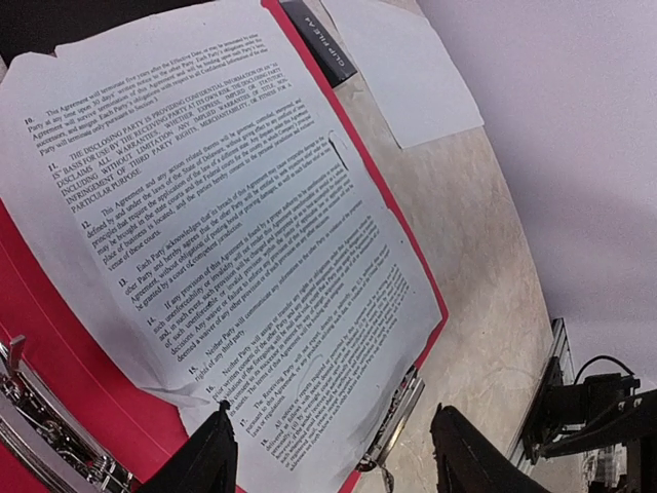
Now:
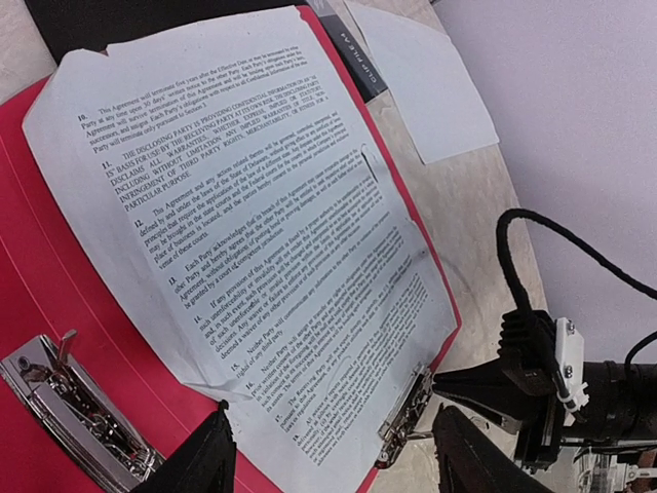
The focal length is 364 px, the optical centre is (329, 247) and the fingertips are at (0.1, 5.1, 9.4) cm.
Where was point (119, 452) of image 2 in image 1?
[75, 459]
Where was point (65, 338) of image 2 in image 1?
[13, 343]
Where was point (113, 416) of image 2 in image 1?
[67, 423]
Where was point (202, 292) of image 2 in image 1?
[155, 292]
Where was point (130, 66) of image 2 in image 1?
[79, 65]
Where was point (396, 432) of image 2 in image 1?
[379, 432]
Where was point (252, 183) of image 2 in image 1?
[206, 177]
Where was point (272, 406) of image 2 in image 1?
[236, 410]
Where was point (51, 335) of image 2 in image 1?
[6, 340]
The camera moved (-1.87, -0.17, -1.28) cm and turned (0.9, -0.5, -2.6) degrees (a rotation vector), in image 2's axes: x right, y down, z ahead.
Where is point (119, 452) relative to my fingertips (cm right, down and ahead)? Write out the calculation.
Match in image 1: (75, 459)
Lens distortion: too large to triangulate
Depth by eye ≈ 11.4 cm
Right of the camera ≈ -8.5 cm
Down from the camera ≈ 8.3 cm
Offset = (right, down, depth) - fingertips = (-8.5, 8.3, 11.4) - (0.1, 5.1, 9.4) = (-8.6, 3.2, 2.0) cm
Would the fingertips close on that exact spot? no
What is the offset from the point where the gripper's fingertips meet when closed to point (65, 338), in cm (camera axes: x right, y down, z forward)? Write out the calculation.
Match in image 1: (13, 343)
Lens distortion: too large to triangulate
Depth by eye ≈ 10.7 cm
Right of the camera ≈ -9.8 cm
Down from the camera ≈ 3.4 cm
Offset = (right, down, depth) - fingertips = (-9.8, 3.4, 10.7) - (0.1, 5.1, 9.4) = (-9.9, -1.7, 1.3) cm
Would the fingertips close on that exact spot? no
